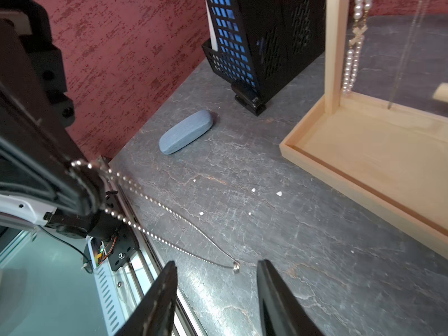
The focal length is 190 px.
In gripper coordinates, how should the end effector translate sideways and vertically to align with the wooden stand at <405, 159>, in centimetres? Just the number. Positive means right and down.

(28.2, 3.2)

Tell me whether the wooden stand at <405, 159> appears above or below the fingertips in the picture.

above

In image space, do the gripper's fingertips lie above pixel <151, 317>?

yes

